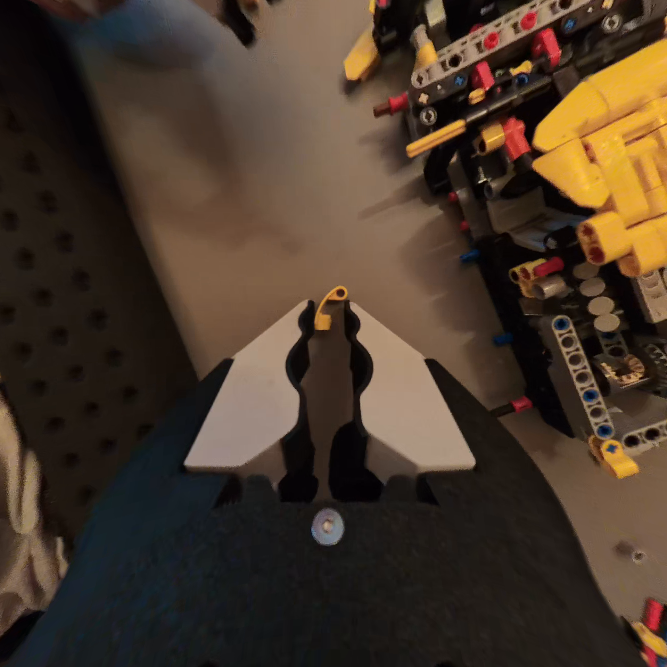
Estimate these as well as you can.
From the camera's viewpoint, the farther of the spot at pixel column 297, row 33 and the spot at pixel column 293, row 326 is the spot at pixel column 297, row 33.
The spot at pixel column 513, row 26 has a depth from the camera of 12.0 cm.
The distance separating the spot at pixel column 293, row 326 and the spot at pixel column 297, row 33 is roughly 16.3 cm.
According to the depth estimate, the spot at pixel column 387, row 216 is 15.4 cm from the camera.
